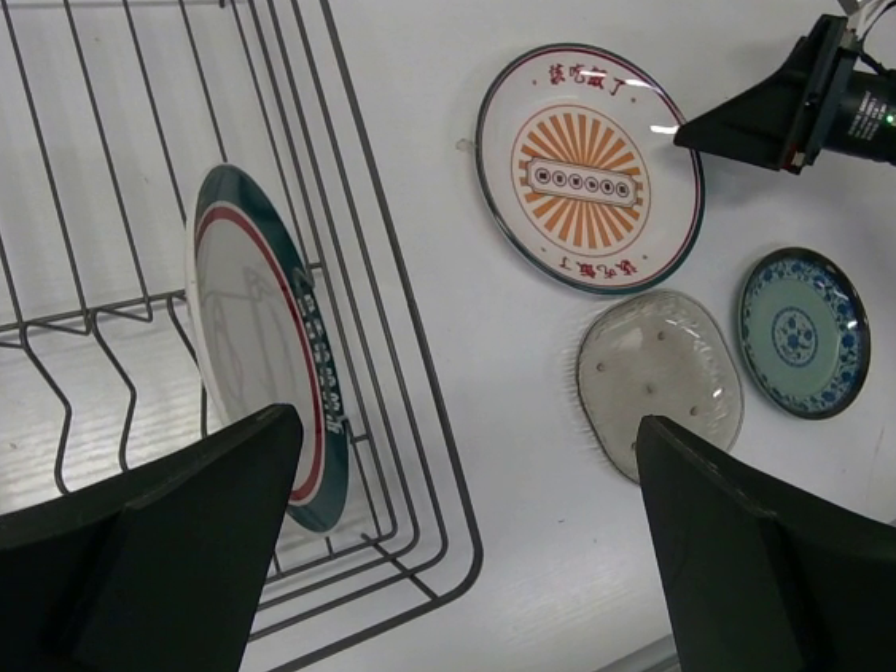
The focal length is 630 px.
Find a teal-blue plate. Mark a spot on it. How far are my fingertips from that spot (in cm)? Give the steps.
Where the fingertips would meet: pixel (464, 423), depth ≈ 14.9 cm
Teal-blue plate: pixel (802, 322), depth ≈ 55.2 cm
Ahead = object depth − fingertip depth = 55.2 − 14.9 = 40.3 cm
Right of the fingertips ≈ 28.3 cm
Down from the fingertips ≈ -4.4 cm
Total distance = √(ahead² + right² + down²) = √(40.3² + 28.3² + (-4.4)²) = 49.4 cm
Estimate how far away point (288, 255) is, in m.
0.357
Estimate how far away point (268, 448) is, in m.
0.132
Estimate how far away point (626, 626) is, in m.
0.452
